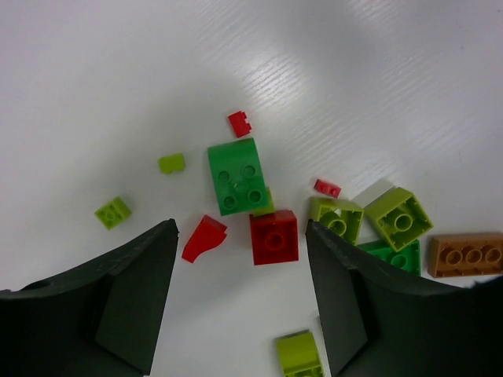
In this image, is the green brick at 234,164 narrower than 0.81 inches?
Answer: No.
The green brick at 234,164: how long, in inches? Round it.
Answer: 2 inches.
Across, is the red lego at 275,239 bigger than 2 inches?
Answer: No.
